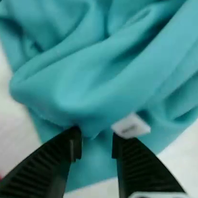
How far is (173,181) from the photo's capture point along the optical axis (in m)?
0.087

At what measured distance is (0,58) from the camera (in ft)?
0.493

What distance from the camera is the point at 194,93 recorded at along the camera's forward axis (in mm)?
126

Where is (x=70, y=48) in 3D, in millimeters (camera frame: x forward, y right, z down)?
(129, -17, -30)

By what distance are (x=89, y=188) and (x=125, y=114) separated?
8.8 centimetres

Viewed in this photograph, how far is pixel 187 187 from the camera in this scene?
6.41 inches

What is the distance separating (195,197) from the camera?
0.164 m

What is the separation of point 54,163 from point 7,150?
88 mm

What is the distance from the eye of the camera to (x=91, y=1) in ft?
0.407

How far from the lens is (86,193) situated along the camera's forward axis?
17.3 centimetres

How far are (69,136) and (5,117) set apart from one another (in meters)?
0.069

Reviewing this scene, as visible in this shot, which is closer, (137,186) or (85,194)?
(137,186)

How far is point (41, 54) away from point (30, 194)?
0.084m

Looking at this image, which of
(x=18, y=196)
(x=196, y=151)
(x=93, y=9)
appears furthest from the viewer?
(x=196, y=151)

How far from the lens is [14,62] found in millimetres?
142

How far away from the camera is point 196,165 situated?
15.7 cm

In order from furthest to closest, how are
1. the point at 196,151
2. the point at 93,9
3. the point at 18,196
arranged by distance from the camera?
the point at 196,151
the point at 93,9
the point at 18,196

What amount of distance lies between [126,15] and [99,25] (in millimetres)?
16

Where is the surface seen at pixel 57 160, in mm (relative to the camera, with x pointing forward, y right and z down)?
(101, -19, 29)

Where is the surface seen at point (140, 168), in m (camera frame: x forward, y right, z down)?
(0.095, 0.018, 0.030)

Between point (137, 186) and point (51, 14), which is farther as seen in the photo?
point (51, 14)

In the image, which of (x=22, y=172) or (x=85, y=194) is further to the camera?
(x=85, y=194)

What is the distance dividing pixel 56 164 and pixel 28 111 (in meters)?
0.070
